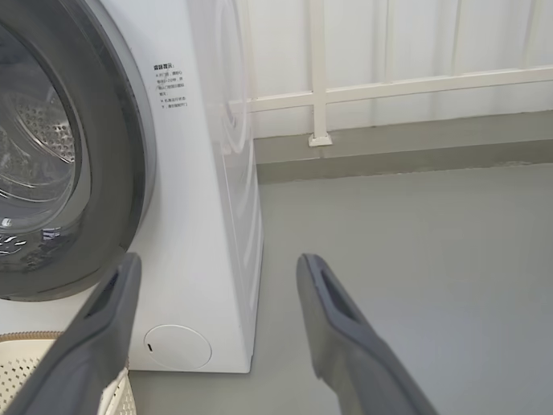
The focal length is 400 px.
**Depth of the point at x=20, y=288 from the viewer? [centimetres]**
approx. 47.7 centimetres

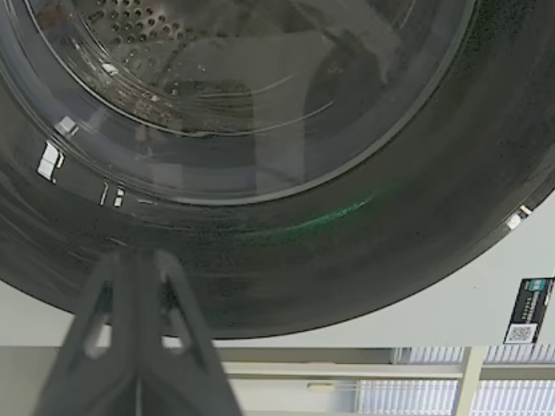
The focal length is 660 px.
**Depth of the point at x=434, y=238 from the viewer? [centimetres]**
approx. 40.4 centimetres

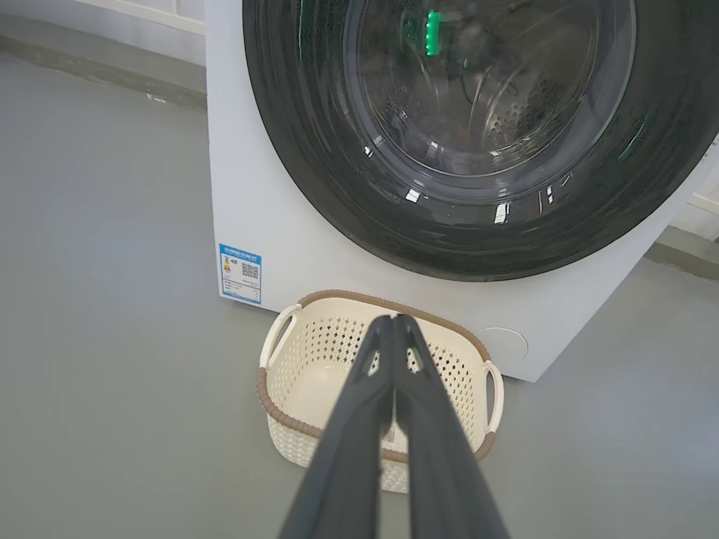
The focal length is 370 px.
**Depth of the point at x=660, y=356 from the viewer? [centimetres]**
approx. 74.2 centimetres

